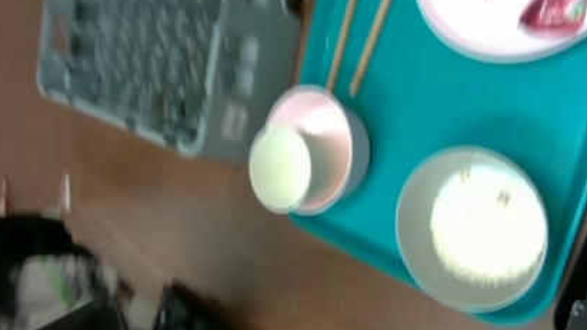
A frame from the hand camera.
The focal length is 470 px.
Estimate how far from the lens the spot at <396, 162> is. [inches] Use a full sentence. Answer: The z-distance from the camera to the spot at <396, 162> is 17.1 in.
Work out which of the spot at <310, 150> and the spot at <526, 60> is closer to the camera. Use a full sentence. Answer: Of the spot at <310, 150> and the spot at <526, 60>, the one in front from the camera's view is the spot at <526, 60>.
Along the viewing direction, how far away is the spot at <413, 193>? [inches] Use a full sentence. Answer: The distance from the camera to the spot at <413, 193> is 15.0 in.
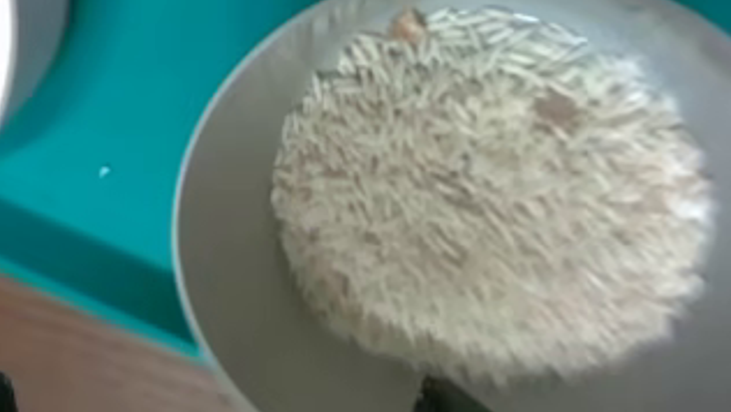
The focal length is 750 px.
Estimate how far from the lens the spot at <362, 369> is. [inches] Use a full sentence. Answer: The z-distance from the camera to the spot at <362, 369> is 7.6 in.
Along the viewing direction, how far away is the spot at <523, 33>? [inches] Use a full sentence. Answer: The distance from the camera to the spot at <523, 33> is 6.7 in.
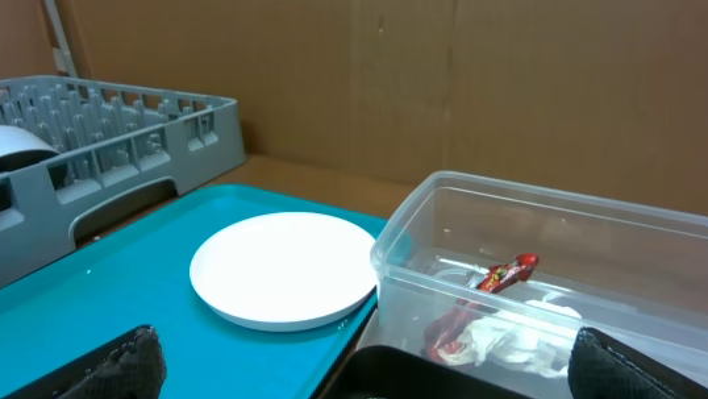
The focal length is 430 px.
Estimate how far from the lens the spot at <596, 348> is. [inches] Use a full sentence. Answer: The z-distance from the camera to the spot at <596, 348> is 3.3 in.
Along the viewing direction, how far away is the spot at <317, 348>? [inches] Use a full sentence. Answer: The distance from the camera to the spot at <317, 348> is 13.5 in.
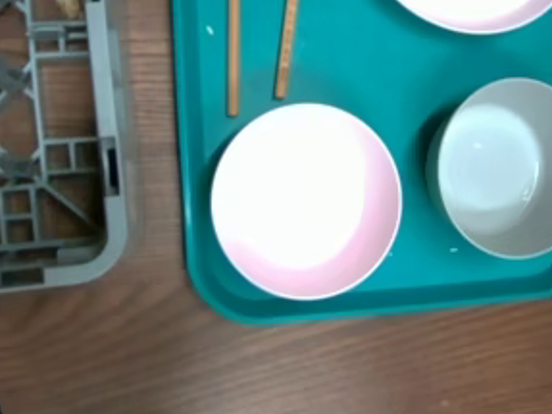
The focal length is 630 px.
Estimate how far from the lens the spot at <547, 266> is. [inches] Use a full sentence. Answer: The z-distance from the camera to the spot at <547, 266> is 18.3 in.
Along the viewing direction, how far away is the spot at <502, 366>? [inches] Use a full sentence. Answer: The distance from the camera to the spot at <502, 366> is 18.3 in.
